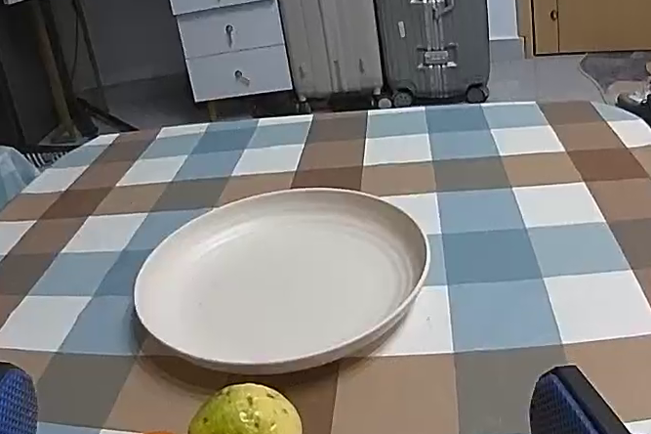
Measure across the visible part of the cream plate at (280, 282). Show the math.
True size ≈ 19.5 cm
Edge pixels: (137, 315), (427, 248)
Size in the image = √((427 − 137)² + (315 − 248)²) = 298 px
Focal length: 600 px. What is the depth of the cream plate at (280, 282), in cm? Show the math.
Distance = focal length × true size / size in the image = 600 × 19.5 / 298 = 39.3 cm
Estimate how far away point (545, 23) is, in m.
2.152
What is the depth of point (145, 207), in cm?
56.0
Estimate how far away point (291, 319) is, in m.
0.377
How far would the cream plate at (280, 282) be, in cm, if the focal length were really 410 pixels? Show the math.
Distance = focal length × true size / size in the image = 410 × 19.5 / 298 = 26.8 cm
